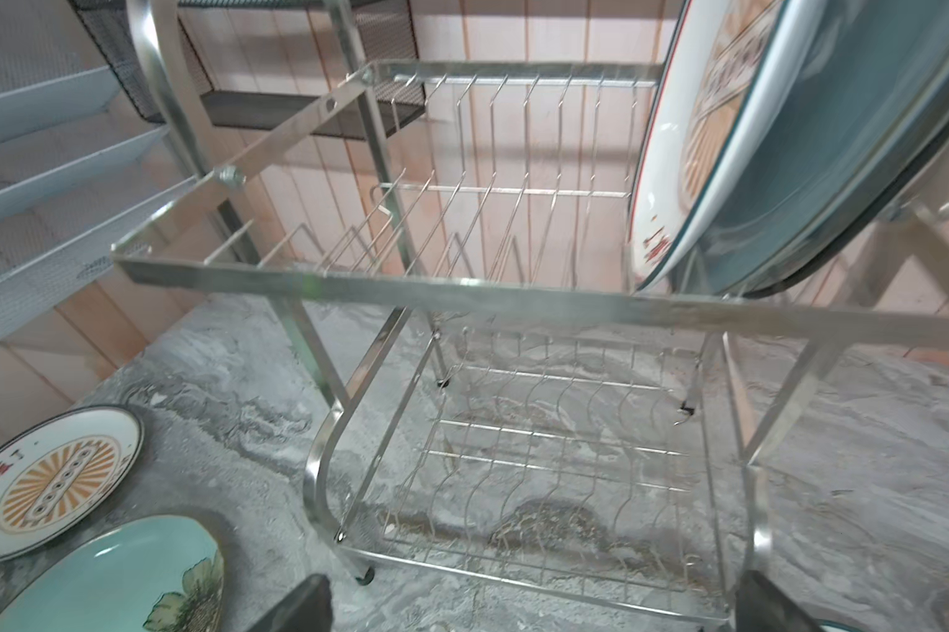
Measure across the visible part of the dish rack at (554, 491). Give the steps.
Real span ≈ 41.0 cm
Opposite edges: (549, 593), (580, 63)
Apparent span = sqrt((580 - 549)^2 + (593 - 63)^2) = 531 px
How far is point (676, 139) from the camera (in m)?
0.254
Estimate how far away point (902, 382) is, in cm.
52.2
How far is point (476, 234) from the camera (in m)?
0.645
